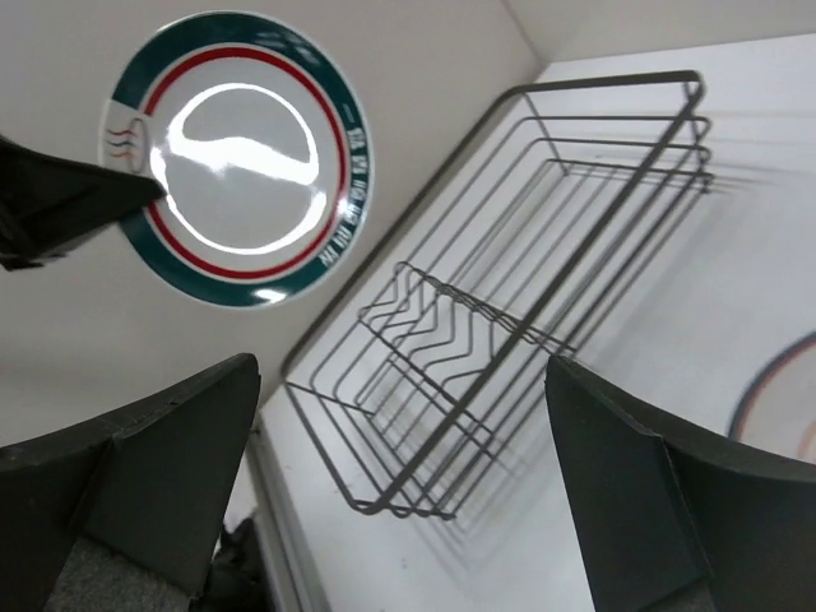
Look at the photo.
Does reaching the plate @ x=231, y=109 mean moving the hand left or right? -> left
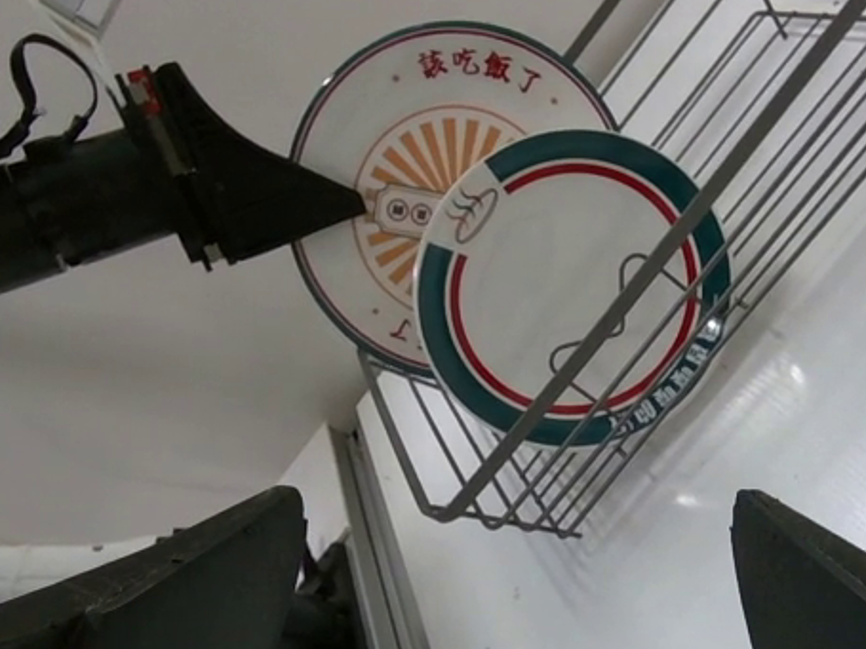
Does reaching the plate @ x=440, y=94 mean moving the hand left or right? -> left
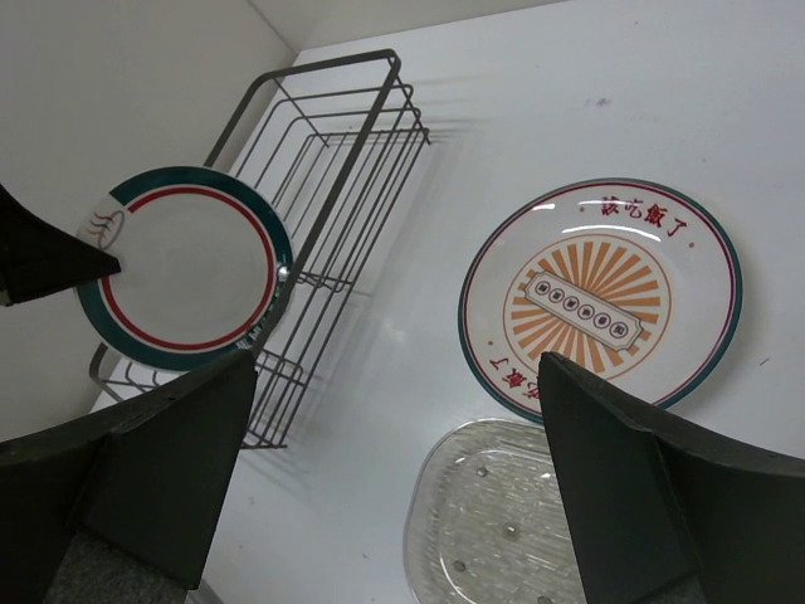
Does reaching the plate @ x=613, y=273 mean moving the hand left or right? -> right
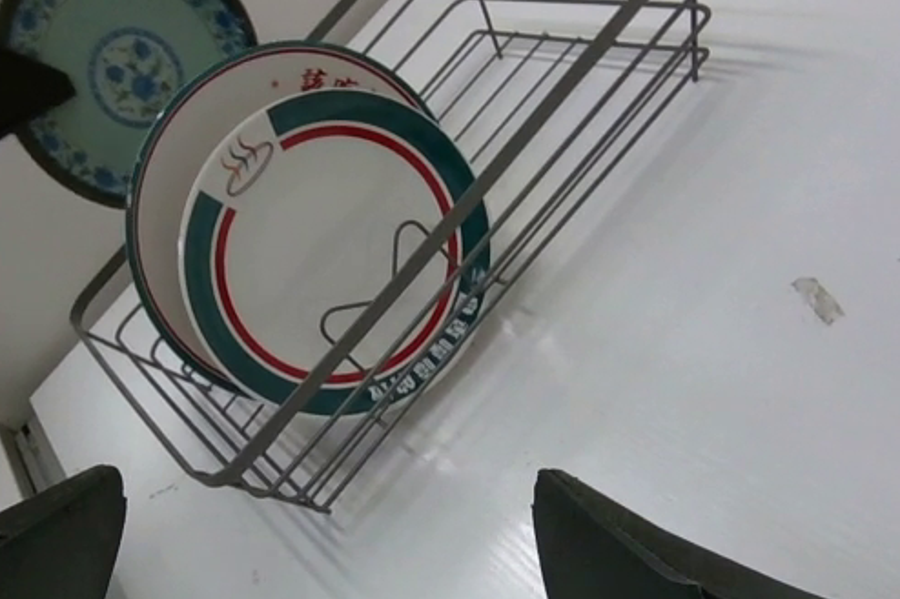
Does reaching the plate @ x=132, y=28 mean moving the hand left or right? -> left
